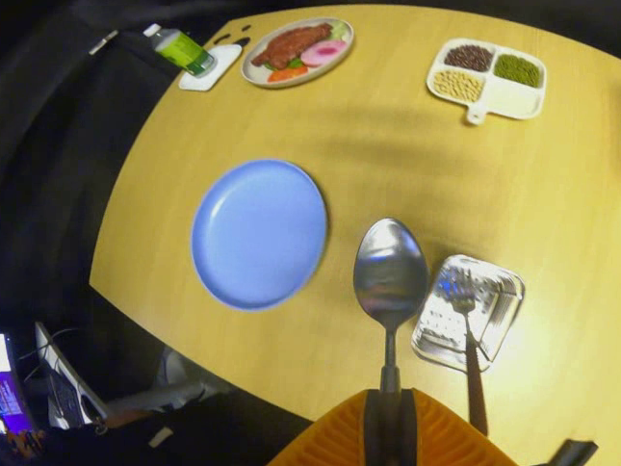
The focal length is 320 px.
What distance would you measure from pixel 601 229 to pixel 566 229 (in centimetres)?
4.9

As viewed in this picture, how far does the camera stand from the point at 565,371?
227mm

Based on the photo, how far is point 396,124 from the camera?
38.2cm

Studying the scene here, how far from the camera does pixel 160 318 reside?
475mm

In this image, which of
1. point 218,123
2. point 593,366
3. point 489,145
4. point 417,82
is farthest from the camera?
point 218,123

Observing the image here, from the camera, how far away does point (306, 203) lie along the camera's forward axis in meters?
0.391

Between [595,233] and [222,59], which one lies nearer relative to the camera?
[595,233]

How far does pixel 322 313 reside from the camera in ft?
1.187

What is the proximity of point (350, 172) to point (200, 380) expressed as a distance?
134.3 centimetres

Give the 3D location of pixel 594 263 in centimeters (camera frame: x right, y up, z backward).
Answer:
(31.0, -2.8, -24.4)

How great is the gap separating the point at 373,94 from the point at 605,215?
359 mm

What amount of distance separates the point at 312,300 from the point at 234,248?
0.138 metres

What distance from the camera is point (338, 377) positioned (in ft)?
1.096

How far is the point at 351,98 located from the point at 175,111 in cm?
41.0

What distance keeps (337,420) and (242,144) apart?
0.465m

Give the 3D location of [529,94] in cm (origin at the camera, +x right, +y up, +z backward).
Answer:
(26.6, 22.8, -30.9)

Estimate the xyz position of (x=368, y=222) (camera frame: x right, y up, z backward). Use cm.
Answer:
(6.7, 1.4, -36.5)

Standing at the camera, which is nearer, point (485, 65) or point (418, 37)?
point (485, 65)

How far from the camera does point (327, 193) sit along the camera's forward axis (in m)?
0.396

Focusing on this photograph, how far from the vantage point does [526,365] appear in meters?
0.250

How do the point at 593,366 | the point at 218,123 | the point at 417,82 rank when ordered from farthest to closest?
the point at 218,123, the point at 417,82, the point at 593,366

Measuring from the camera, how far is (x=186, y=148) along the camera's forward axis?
0.542m

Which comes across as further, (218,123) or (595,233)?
(218,123)
